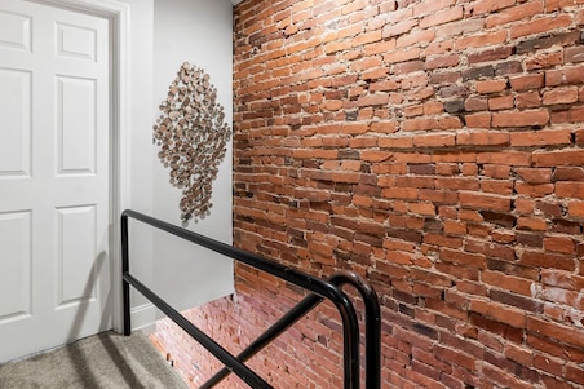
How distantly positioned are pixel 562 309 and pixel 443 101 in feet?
3.46

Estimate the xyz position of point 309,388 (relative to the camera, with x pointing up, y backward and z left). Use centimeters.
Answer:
(-144, -286, -13)

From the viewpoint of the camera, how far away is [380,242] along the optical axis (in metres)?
2.25

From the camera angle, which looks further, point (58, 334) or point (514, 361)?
point (58, 334)

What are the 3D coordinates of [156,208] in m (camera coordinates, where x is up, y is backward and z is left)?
(-0.10, -2.85, 1.01)

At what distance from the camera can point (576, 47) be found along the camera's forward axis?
4.82 ft

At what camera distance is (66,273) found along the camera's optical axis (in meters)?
2.35

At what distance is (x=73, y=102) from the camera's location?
2.32 metres

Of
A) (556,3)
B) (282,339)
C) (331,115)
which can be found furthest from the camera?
(282,339)

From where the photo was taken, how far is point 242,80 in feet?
10.4

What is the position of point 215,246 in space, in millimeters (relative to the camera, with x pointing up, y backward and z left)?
(-211, -1561, 315)

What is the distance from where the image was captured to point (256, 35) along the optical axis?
3.01 metres

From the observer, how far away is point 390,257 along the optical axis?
220cm

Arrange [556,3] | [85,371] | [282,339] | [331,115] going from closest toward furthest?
[556,3]
[85,371]
[331,115]
[282,339]

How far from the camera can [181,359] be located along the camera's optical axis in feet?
12.6

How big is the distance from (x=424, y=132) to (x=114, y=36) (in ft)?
6.71

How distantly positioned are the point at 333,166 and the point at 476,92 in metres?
0.98

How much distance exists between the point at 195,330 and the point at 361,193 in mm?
1245

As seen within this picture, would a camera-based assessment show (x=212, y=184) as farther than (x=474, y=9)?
Yes

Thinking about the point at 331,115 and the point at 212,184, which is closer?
the point at 331,115

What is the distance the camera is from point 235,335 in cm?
352

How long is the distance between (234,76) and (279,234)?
1.42m

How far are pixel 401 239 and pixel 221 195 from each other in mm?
1689
